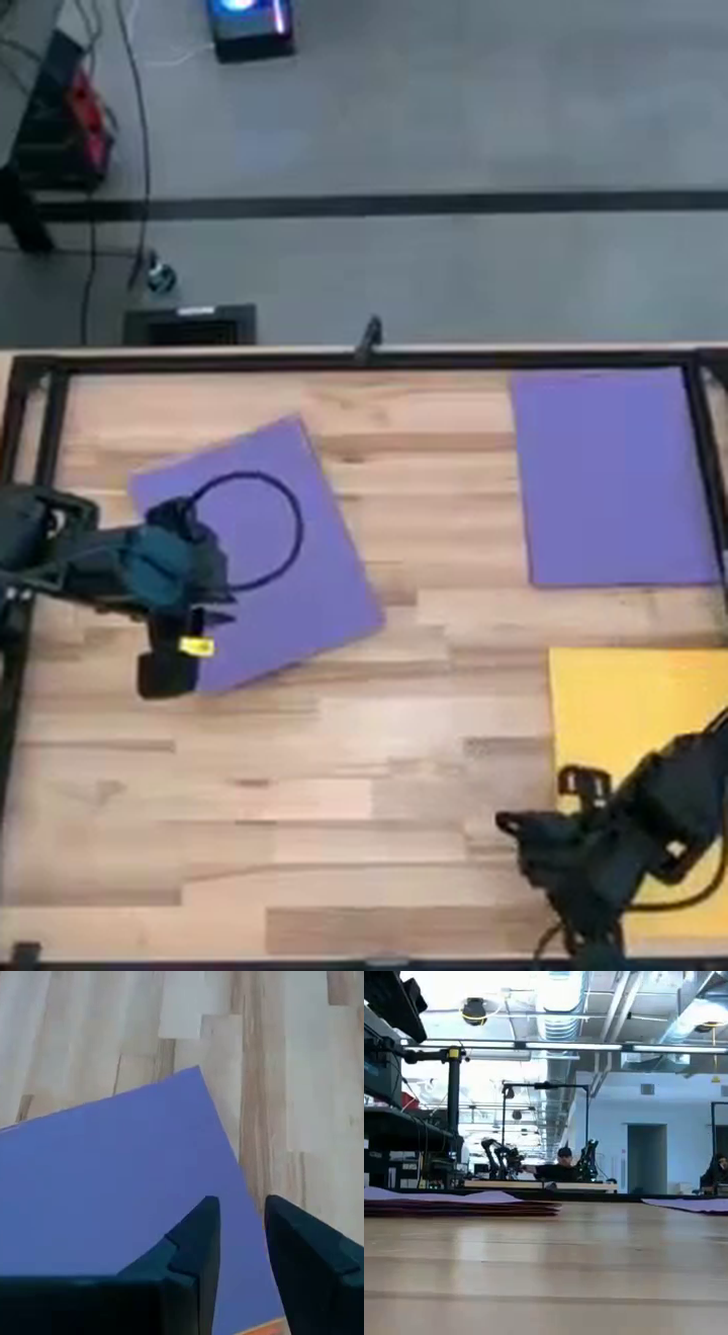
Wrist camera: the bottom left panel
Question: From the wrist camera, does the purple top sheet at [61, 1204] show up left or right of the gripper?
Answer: left

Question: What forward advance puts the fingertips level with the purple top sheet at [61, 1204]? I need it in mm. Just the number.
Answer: 165

